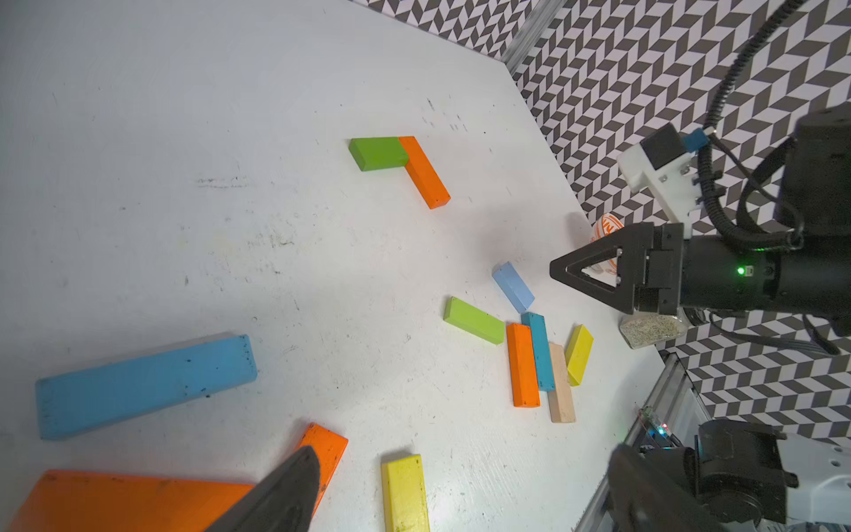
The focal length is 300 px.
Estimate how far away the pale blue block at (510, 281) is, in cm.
37.5
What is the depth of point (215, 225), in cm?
22.8
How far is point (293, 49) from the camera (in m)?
0.34
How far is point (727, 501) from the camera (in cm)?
28.6
